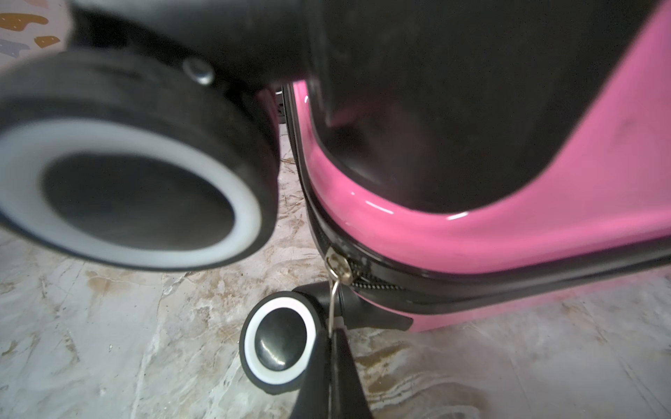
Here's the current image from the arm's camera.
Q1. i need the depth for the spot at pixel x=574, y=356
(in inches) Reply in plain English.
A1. Maybe 6.6 in.

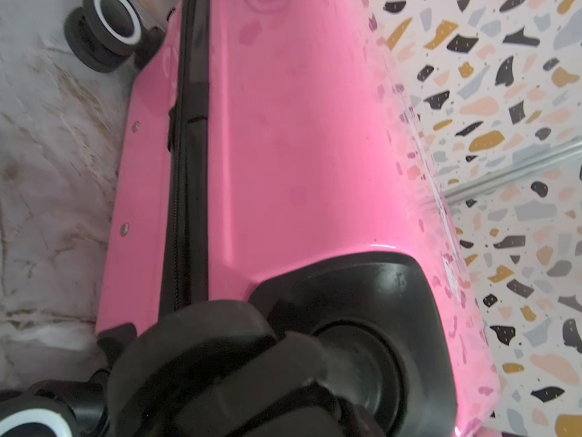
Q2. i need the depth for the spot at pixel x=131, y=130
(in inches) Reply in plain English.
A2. Maybe 11.7 in.

